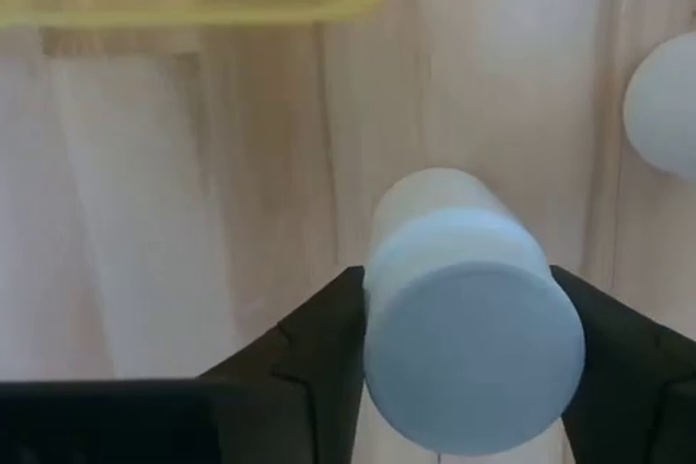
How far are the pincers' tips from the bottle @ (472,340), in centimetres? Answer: 3.5
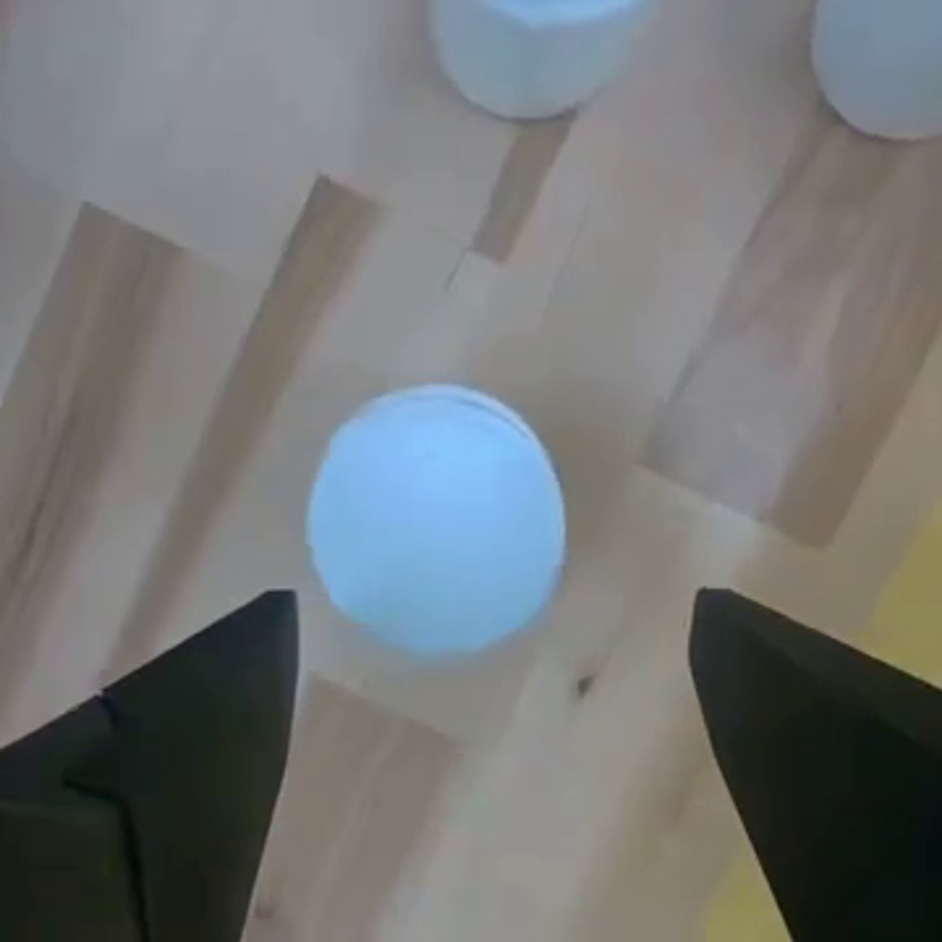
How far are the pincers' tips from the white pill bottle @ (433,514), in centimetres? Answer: 1.8
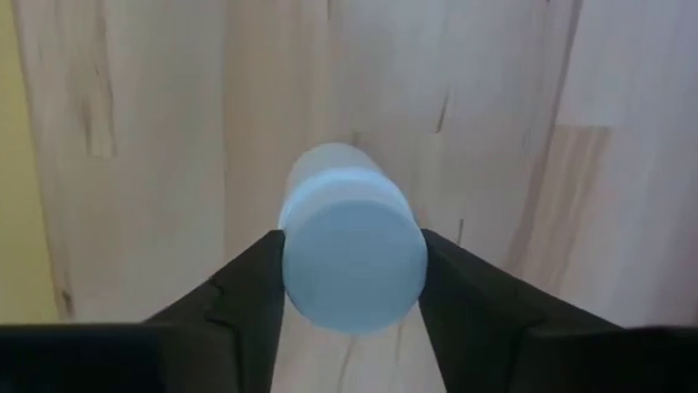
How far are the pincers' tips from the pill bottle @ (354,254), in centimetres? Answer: 1.6
